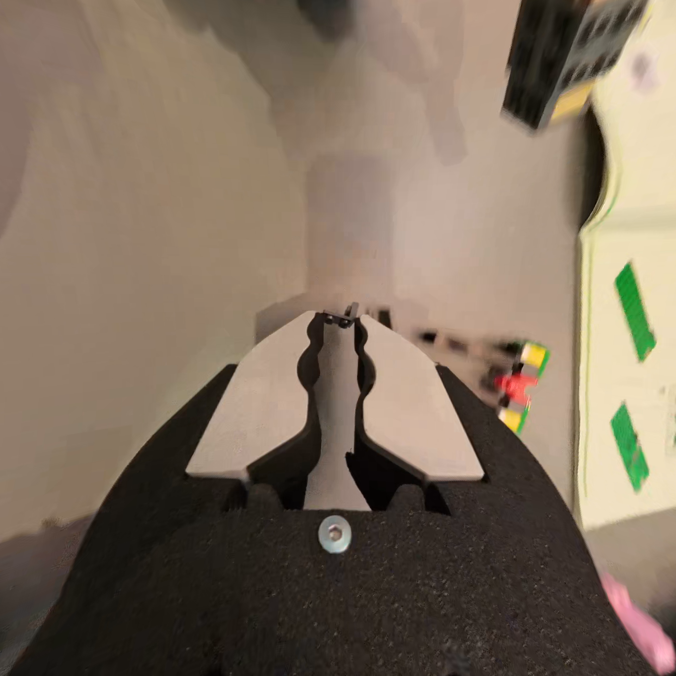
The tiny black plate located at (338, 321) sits 6 inches from the camera.
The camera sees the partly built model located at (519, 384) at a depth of 7 inches.
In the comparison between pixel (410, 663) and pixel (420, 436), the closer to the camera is pixel (410, 663).
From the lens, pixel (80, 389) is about 6 inches away.
